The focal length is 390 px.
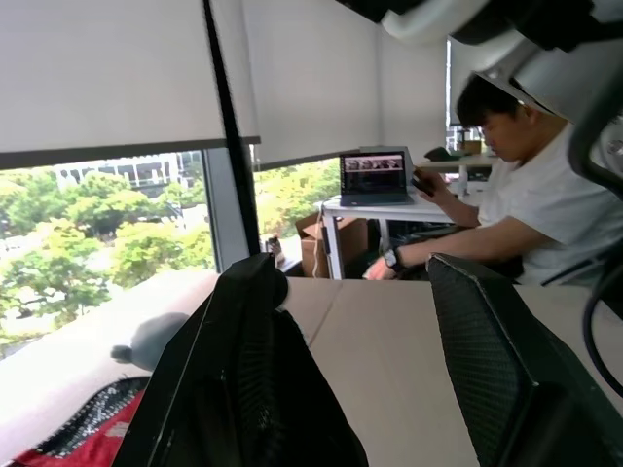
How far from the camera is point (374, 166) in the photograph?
1.178m

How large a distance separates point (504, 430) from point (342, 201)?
107.3cm

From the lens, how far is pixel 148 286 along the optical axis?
0.655 metres

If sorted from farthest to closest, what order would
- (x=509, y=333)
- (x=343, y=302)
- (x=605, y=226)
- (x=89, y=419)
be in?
(x=605, y=226) → (x=343, y=302) → (x=89, y=419) → (x=509, y=333)

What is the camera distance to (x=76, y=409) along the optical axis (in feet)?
1.092

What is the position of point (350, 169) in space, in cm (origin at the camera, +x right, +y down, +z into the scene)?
(11.6, -19.9, 117.5)

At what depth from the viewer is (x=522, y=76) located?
154 mm

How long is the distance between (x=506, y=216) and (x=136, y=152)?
2.532ft

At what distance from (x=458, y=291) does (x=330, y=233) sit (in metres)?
1.008

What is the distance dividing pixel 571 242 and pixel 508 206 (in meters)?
0.145

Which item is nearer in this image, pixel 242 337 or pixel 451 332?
pixel 242 337

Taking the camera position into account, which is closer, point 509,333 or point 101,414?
point 509,333

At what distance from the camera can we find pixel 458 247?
0.873 m

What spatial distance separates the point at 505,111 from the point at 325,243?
551 millimetres

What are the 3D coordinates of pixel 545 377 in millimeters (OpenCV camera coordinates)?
(36, 22, 59)

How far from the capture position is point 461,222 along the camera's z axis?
3.238 ft

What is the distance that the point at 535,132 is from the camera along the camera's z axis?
852 mm

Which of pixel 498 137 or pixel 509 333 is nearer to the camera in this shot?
pixel 509 333

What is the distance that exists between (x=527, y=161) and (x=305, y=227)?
0.597 meters

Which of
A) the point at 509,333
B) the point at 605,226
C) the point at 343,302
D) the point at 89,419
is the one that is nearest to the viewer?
the point at 509,333

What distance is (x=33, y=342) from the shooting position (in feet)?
1.547

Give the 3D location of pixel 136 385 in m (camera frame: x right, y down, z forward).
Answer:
(-0.155, 0.133, 0.340)

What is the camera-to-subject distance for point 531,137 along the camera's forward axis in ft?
2.810
